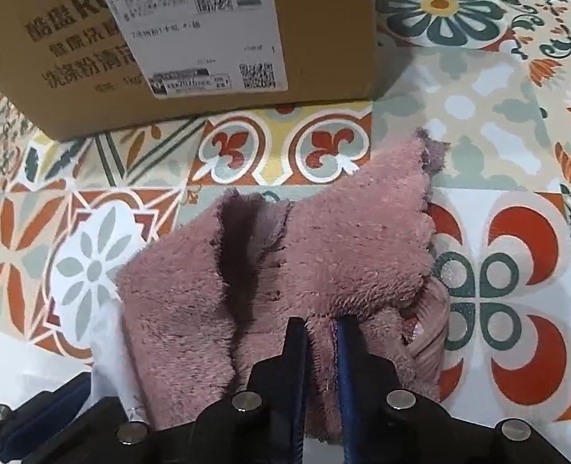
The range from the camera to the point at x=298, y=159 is 7 inches.
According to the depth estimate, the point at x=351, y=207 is 5 inches from the camera.
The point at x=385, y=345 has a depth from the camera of 5 inches.
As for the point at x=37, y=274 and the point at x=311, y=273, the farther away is the point at x=37, y=274.
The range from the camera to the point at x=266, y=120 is 7 inches.
